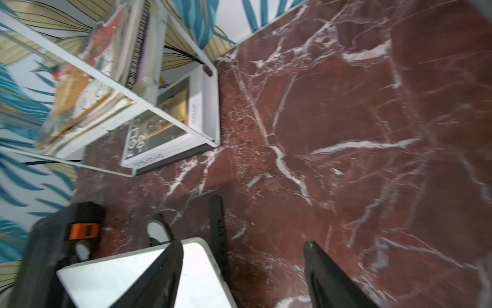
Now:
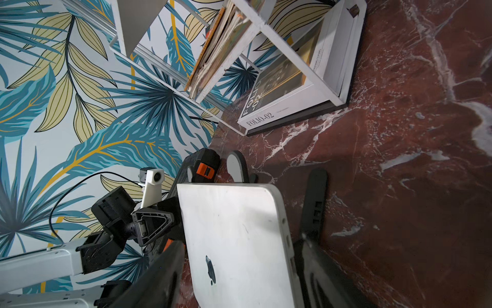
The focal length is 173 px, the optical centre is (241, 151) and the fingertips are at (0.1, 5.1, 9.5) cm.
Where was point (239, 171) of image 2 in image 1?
[163, 233]
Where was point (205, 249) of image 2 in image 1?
out of view
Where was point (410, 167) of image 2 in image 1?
[259, 183]
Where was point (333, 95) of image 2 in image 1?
[209, 141]
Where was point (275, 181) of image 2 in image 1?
[181, 214]
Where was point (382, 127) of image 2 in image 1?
[242, 160]
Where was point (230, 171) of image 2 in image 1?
[153, 236]
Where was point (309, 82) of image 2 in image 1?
[191, 131]
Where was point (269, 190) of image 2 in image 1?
[199, 243]
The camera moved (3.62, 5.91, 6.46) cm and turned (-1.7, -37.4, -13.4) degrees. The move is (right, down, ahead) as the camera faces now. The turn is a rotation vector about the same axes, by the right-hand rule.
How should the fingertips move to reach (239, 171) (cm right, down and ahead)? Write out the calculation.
In image 1: (163, 233)
Lens distortion: small, but non-square pixels can throw off triangulation
Estimated depth ≈ 16.5 cm
Right of the camera = (x - centre x) × depth / focal length = (239 - 241) × 16.5 / 173 = -0.2 cm
Down from the camera = (y - centre y) × depth / focal length = (171 - 151) × 16.5 / 173 = 1.9 cm
From the fingertips = (right, down, depth) - fingertips = (-0.2, 1.9, 16.5) - (0.1, 5.1, 9.5) = (-0.3, -3.2, 7.0) cm
Between the fingers? no
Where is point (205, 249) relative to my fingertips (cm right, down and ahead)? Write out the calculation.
In image 1: out of view, so can't triangulate
Estimated depth ≈ 24.3 cm
Right of the camera ≈ -5.1 cm
Down from the camera ≈ 12.8 cm
From the fingertips = (right, down, depth) - fingertips = (-5.1, 12.8, 24.3) - (0.1, 5.1, 9.5) = (-5.2, 7.7, 14.8) cm
Between the fingers? no
